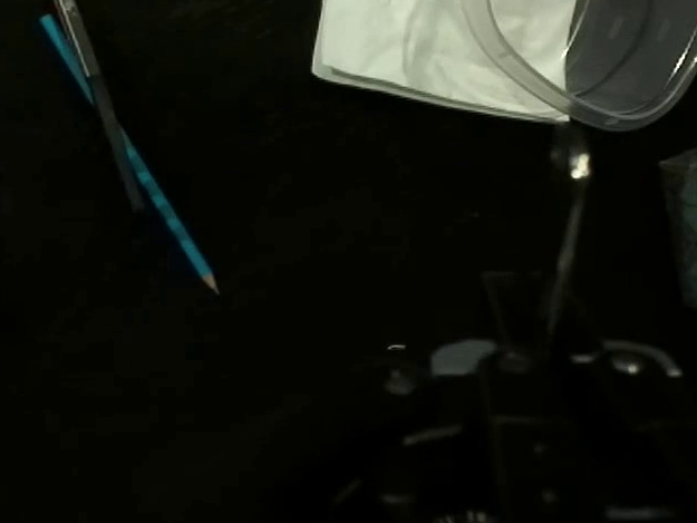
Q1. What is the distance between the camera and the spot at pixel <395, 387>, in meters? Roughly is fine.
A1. It's 0.12 meters away.

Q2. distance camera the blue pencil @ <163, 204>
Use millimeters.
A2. Its depth is about 458 millimeters.

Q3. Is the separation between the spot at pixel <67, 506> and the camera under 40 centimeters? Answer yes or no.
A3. no

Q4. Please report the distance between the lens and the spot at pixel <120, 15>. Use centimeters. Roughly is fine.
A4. It's roughly 43 centimeters from the lens.

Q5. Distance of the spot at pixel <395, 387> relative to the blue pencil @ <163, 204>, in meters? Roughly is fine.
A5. Approximately 0.36 meters.

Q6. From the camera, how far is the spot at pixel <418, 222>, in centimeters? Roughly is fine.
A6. It's about 51 centimeters away.

